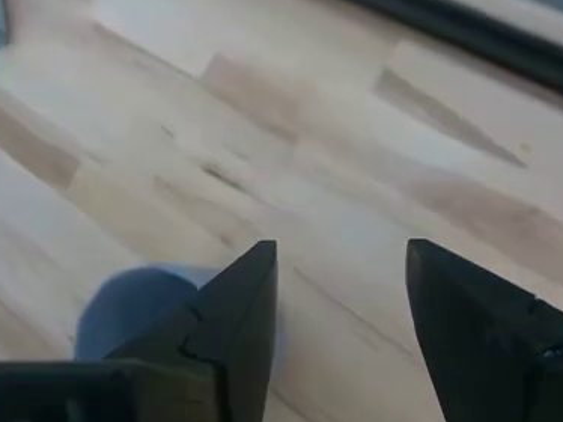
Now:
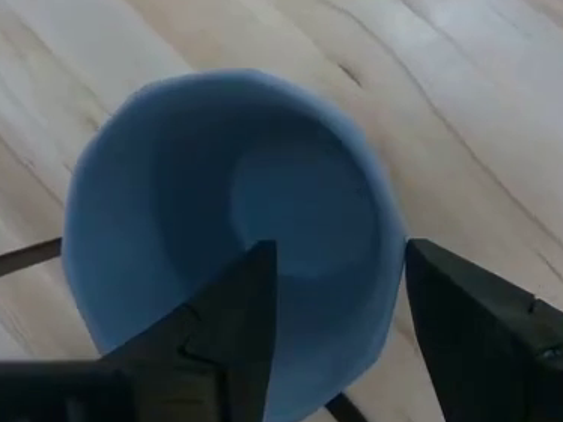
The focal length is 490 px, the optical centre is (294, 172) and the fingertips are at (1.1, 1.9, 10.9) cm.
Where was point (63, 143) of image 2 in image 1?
[64, 319]
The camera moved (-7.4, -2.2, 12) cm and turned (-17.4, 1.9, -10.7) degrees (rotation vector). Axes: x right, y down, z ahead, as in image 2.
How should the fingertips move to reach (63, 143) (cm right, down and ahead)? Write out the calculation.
In image 1: (64, 319)
Lens distortion: small, but the shift is too small to rely on once the turn is undone
Depth ≈ 22.4 cm
Right of the camera = (x - centre x) × depth / focal length = (63 - 294) × 22.4 / 490 = -10.6 cm
Down from the camera = (y - centre y) × depth / focal length = (143 - 172) × 22.4 / 490 = -1.3 cm
Offset = (right, down, depth) - fingertips = (-10.6, -1.3, 22.4) - (1.1, 1.9, 10.9) = (-11.7, -3.2, 11.5) cm
Would the fingertips close on that exact spot? no
